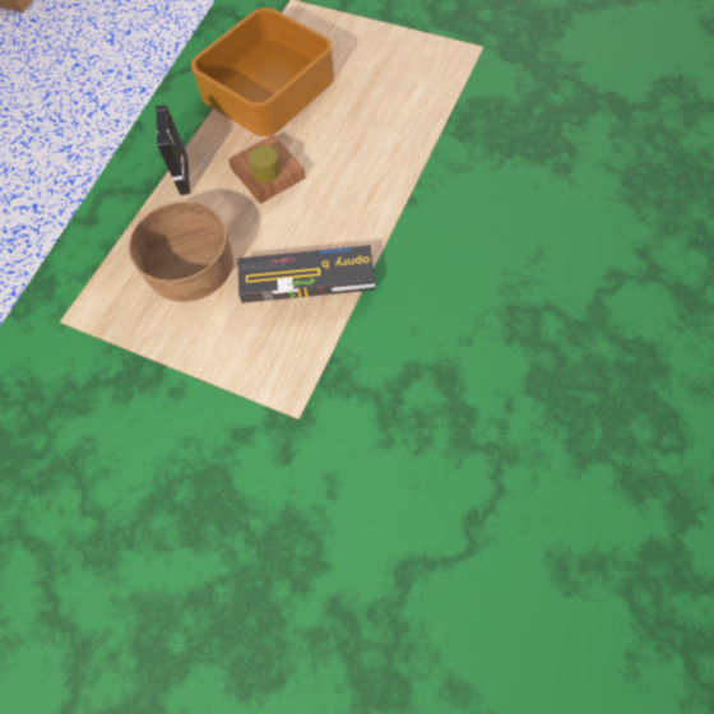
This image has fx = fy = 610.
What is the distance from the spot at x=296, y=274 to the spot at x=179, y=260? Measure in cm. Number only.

13.6

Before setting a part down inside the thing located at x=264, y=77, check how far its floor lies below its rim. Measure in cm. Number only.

4.2

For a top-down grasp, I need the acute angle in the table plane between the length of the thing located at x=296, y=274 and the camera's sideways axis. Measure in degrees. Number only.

5

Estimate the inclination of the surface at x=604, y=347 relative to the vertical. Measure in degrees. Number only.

90

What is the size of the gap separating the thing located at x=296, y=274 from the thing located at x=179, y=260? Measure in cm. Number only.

0.9

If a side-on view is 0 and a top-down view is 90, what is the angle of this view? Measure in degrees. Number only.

64

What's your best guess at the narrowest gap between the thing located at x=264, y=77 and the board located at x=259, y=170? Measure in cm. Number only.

1.7

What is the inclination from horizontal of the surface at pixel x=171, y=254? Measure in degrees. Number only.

0

